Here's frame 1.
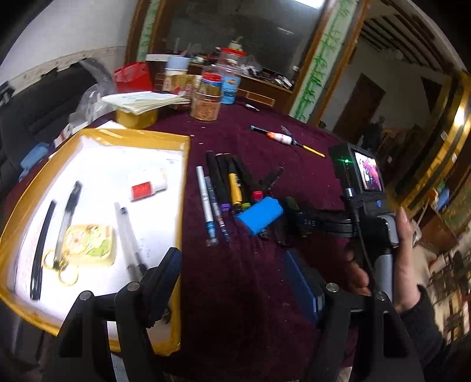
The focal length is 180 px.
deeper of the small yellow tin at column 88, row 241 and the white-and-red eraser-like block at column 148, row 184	the white-and-red eraser-like block
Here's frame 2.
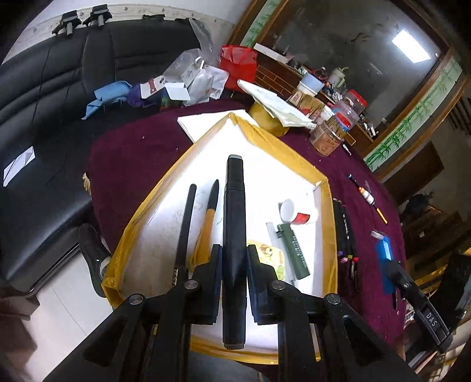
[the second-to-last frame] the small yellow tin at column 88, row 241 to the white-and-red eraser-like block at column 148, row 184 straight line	10.6 centimeters
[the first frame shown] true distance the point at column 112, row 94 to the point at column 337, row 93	458.2 centimeters
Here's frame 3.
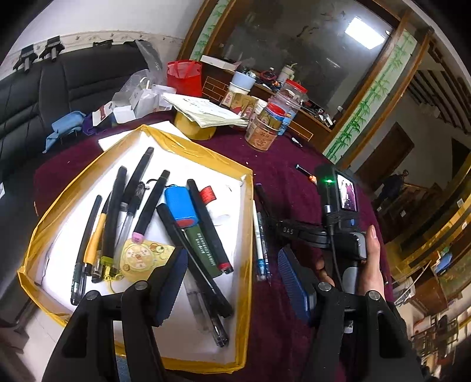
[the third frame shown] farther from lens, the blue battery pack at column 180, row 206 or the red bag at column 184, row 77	the red bag
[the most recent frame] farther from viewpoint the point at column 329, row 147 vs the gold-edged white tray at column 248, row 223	the point at column 329, row 147
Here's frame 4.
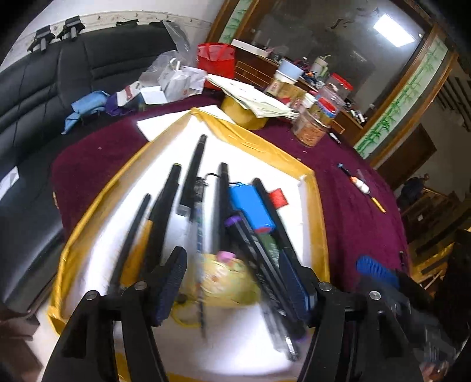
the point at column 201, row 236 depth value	17.2 centimeters
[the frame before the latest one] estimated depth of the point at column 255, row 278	22.9 centimeters
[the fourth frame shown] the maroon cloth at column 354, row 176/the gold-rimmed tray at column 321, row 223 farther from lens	the maroon cloth
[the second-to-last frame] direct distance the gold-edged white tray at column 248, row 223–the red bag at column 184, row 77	108.4 centimeters
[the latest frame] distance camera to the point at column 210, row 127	26.7 centimeters
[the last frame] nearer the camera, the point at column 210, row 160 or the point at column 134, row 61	the point at column 210, row 160
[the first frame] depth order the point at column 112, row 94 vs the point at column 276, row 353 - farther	the point at column 112, row 94
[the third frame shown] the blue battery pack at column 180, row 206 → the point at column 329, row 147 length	150.0 centimeters
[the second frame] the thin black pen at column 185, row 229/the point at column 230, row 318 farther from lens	the thin black pen at column 185, row 229
